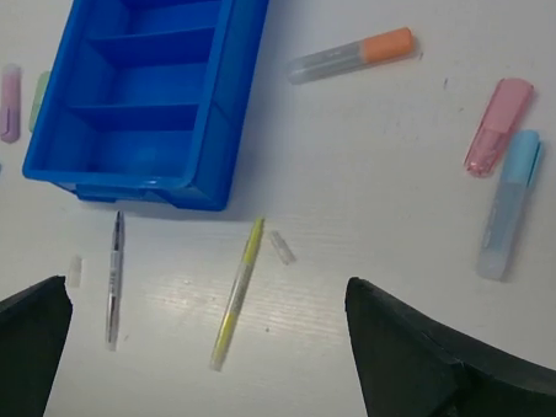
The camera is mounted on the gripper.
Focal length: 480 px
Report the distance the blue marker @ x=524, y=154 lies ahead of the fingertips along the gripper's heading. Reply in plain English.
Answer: It's 0.197 meters.
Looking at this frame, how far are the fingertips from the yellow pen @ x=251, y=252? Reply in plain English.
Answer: 0.300 meters in a straight line.
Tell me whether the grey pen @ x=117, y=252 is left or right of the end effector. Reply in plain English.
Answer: Left for the grey pen @ x=117, y=252.
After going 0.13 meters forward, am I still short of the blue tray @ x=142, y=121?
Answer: yep
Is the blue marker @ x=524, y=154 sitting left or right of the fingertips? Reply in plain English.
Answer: Right, as far as I can tell.
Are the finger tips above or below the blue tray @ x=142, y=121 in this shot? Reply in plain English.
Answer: In the shot, the finger tips are below the blue tray @ x=142, y=121.
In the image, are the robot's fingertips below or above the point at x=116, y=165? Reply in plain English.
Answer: In the image, the robot's fingertips are below the point at x=116, y=165.
